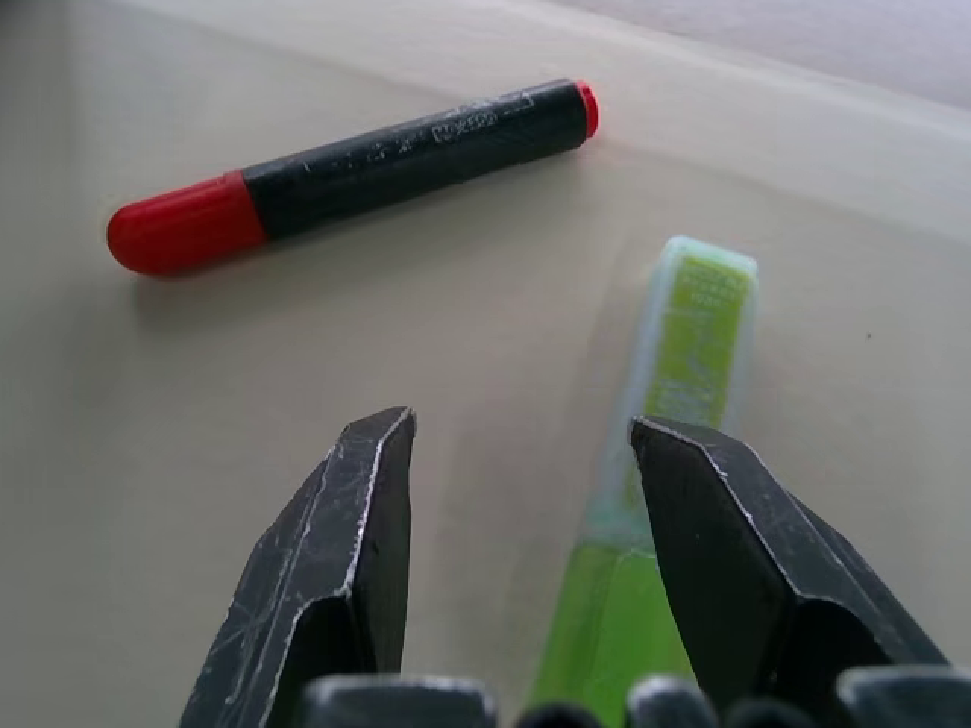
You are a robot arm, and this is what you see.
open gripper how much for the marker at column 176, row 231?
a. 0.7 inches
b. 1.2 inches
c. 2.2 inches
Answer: a
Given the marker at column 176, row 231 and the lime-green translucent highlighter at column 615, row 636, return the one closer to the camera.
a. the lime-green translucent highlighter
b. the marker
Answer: a
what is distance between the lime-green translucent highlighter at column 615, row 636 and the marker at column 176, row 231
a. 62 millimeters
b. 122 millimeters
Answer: b
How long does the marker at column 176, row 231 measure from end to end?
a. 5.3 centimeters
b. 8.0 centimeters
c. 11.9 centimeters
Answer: c
